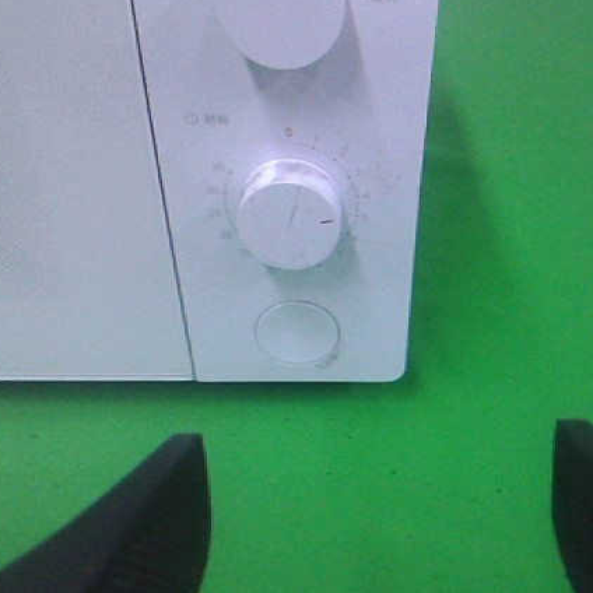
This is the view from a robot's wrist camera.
Of the pair the button at pixel (297,332) and the white dial at pixel (284,24), the one farther out is the button.
The width of the button at pixel (297,332) is 3.5 centimeters.
The Euclidean distance from the white dial at pixel (284,24) to the button at pixel (297,332) measures 13.1 centimeters.
